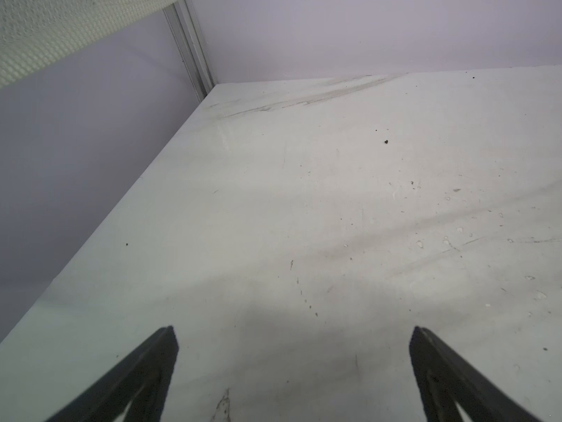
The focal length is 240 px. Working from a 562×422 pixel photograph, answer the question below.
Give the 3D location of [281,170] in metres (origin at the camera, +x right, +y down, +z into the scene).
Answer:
(0.001, -0.040, 0.251)

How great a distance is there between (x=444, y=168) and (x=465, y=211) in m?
0.05

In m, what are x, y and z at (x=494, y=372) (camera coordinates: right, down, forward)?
(0.112, 0.079, 0.118)

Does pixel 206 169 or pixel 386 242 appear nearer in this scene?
pixel 386 242

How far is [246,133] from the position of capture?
30.9 centimetres

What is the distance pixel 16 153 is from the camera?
0.23 meters

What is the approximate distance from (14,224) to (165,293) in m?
0.17

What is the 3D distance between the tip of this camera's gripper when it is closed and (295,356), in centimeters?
5.7

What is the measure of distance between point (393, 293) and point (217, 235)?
0.15m

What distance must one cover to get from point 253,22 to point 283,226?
1.128 ft

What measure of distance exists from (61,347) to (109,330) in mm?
33

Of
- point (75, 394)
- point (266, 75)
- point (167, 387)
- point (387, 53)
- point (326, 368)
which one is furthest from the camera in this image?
point (266, 75)

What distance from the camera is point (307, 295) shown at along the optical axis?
6.42 inches

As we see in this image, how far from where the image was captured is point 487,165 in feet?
0.66

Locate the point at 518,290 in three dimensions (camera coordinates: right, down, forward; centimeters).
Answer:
(14.8, 4.6, 13.8)

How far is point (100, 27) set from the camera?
15.5 centimetres

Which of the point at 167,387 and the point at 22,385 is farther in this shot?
the point at 22,385

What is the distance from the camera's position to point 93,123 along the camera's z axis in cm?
28.7

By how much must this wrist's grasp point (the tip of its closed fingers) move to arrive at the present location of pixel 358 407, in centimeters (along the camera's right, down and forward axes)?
(3.5, 4.6, 2.7)

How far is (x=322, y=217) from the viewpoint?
20.2cm

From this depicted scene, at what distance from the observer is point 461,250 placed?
0.16 m

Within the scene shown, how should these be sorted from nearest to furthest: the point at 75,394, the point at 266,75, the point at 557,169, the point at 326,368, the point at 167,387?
the point at 167,387
the point at 326,368
the point at 75,394
the point at 557,169
the point at 266,75

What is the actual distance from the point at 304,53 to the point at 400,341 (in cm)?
40.6

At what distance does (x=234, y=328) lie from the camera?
160 millimetres

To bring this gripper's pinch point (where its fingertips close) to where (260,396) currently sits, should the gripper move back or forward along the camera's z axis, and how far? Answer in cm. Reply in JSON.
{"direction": "forward", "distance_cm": 4.0}

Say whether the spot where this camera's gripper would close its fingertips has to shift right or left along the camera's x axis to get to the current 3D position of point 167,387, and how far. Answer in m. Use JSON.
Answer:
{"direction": "left", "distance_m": 0.047}

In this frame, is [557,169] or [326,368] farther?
[557,169]
